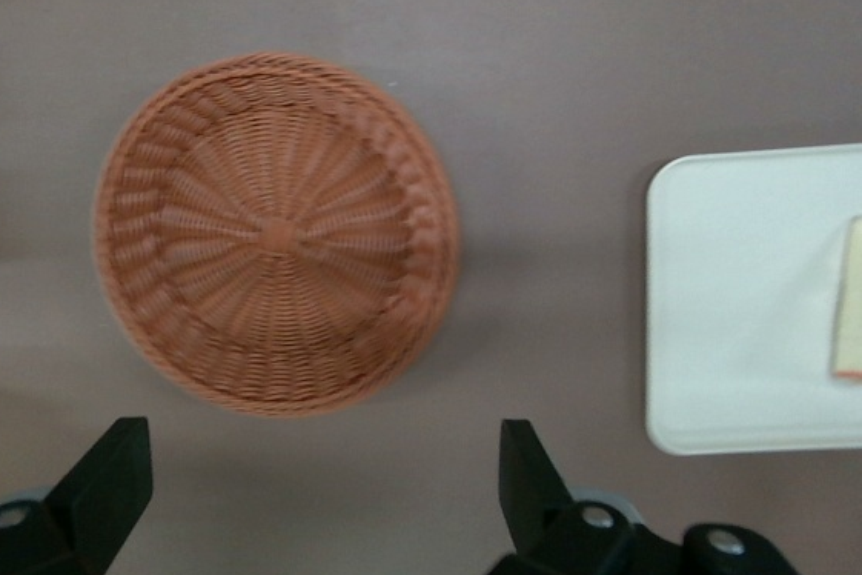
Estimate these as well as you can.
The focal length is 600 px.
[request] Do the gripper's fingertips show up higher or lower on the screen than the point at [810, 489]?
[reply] higher
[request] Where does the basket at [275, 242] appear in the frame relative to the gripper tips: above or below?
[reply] above
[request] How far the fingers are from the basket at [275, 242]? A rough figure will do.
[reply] 36 cm
